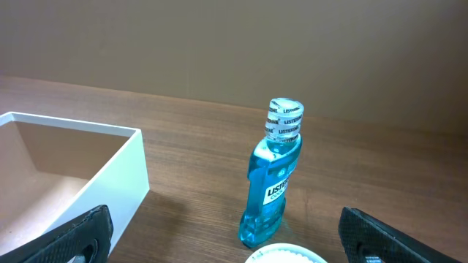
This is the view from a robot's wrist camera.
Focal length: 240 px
The distance from the fingertips to the box located at (74, 164) is 333 millimeters.
To reach the bottle located at (276, 150), the hand has to go right.
The forward distance from the fingertips along the tool axis to the bottle located at (276, 150) is 121 millimeters.
